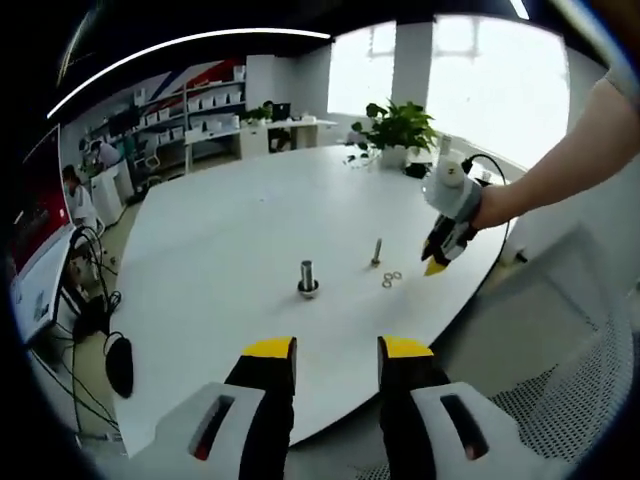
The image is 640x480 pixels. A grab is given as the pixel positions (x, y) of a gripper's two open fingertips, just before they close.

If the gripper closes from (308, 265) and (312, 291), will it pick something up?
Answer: Yes

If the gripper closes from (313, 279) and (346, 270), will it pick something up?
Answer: No

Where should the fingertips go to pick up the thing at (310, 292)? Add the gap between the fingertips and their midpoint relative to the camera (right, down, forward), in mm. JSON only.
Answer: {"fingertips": [[290, 284], [324, 273]], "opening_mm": 59, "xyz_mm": [-41, 56, 337]}

